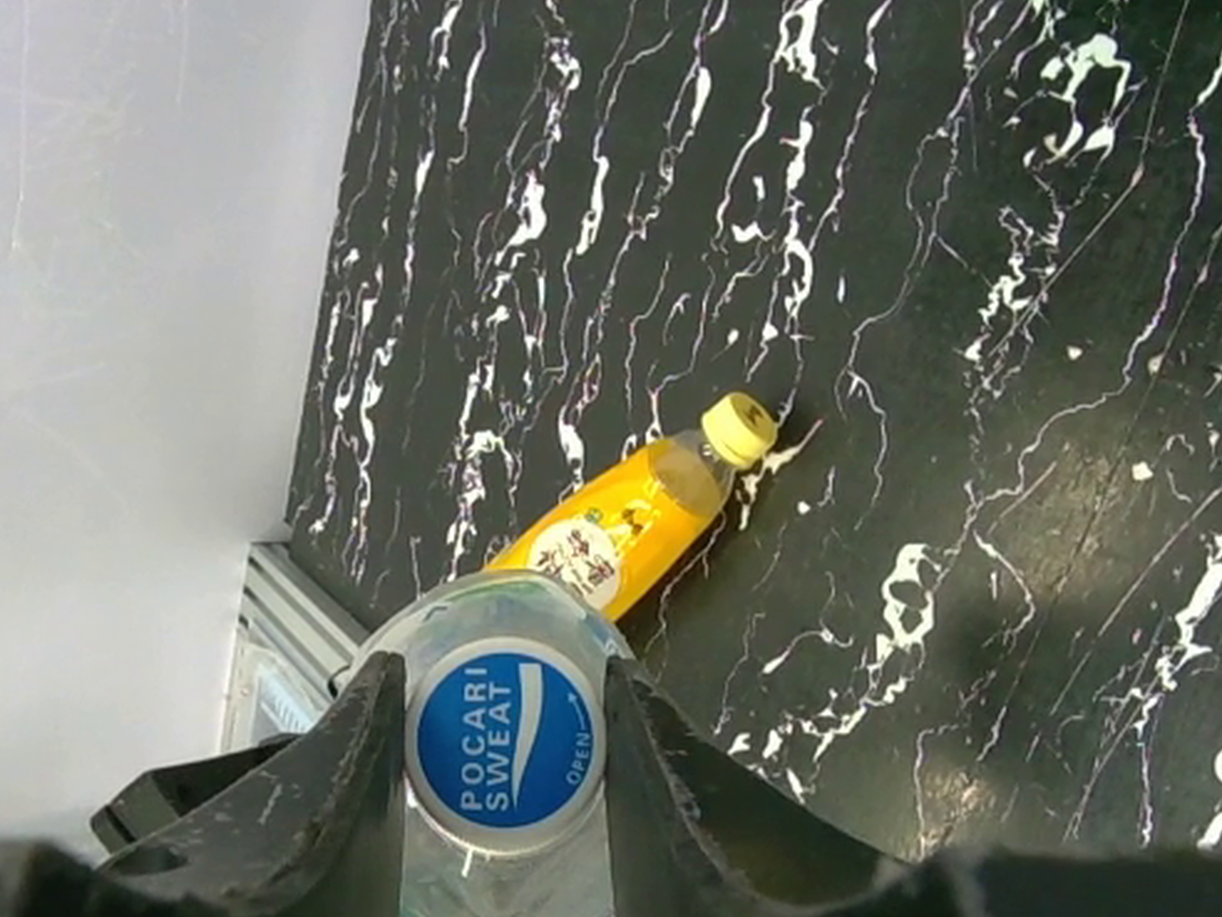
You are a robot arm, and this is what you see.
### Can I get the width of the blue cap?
About 2.1 cm

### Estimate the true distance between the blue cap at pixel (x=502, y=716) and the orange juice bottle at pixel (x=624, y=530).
About 32.8 cm

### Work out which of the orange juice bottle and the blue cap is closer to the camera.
The blue cap

